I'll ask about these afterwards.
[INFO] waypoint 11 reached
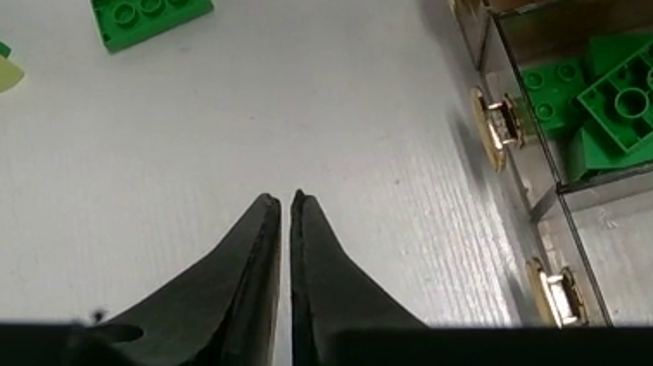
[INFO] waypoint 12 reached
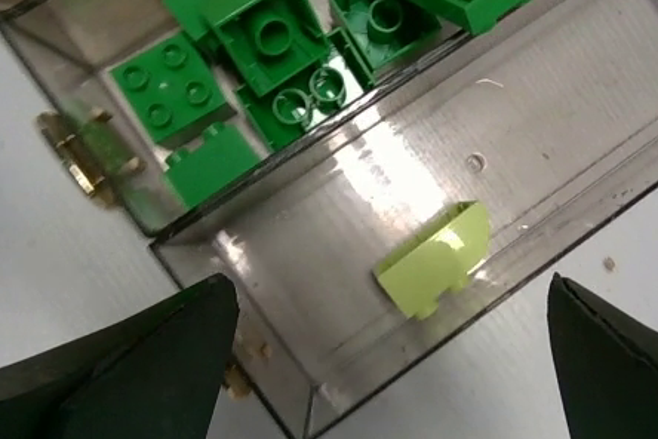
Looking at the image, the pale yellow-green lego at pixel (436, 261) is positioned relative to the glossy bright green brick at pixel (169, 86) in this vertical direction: down.
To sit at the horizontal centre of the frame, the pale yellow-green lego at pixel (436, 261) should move left.
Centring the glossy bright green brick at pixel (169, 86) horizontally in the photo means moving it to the right.
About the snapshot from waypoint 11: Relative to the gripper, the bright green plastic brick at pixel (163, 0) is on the left.
